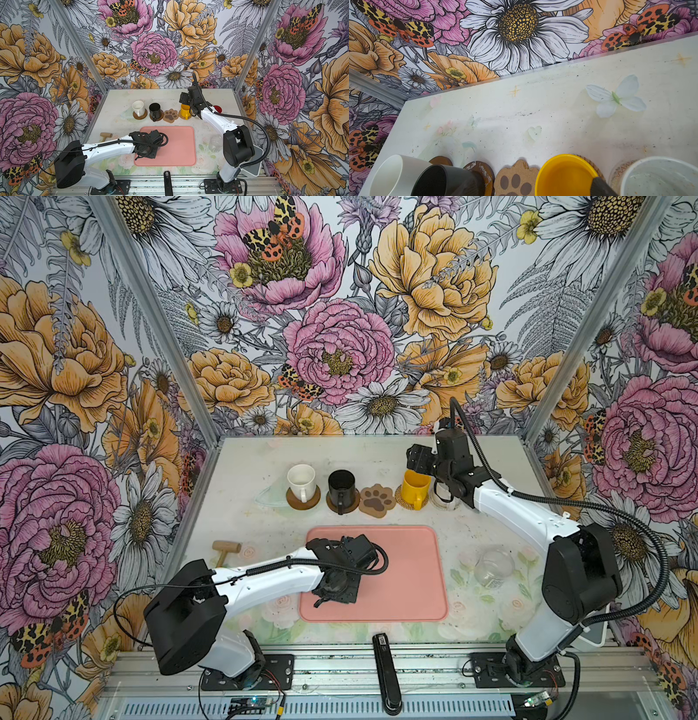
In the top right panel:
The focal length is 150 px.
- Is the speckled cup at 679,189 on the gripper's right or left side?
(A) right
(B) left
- A
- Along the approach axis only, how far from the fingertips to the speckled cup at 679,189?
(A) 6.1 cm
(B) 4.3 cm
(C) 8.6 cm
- A
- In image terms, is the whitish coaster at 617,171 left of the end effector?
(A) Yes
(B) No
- B
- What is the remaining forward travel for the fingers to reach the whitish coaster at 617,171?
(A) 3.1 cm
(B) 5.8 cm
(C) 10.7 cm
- C
